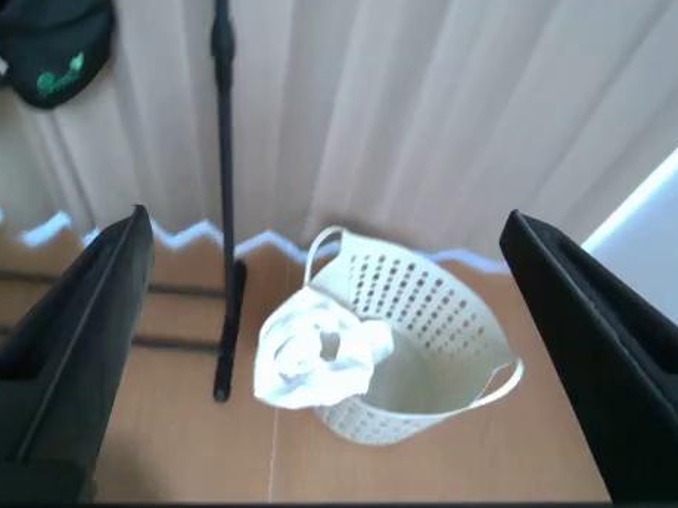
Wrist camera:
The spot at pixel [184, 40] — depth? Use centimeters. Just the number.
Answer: 92.0
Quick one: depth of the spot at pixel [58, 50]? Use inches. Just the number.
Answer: 29.9
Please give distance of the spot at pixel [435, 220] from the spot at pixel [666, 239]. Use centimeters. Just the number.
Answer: 54.8
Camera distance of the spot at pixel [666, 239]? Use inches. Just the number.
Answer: 48.2
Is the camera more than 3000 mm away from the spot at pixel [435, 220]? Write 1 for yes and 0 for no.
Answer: 0
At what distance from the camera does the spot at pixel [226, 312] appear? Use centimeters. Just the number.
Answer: 121.0
